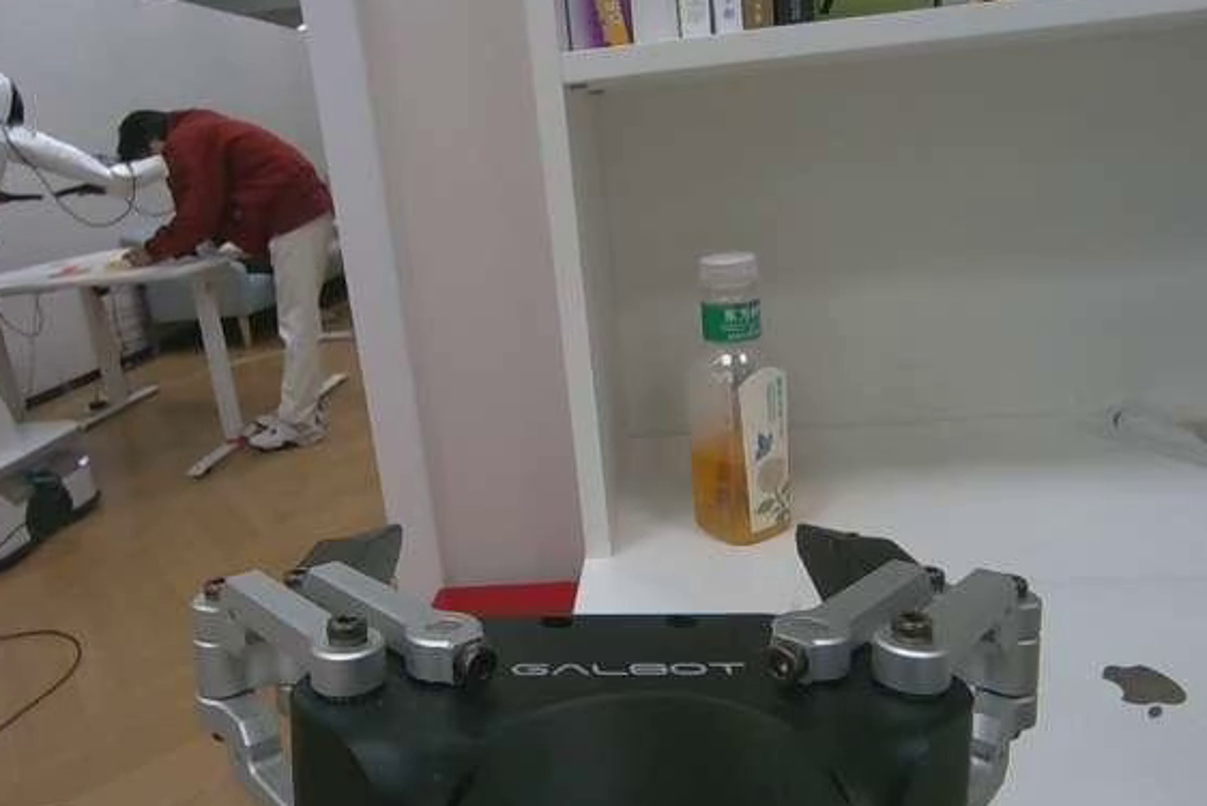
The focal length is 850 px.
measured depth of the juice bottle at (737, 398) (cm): 57
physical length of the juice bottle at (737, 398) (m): 0.20
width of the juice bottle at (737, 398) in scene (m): 0.06
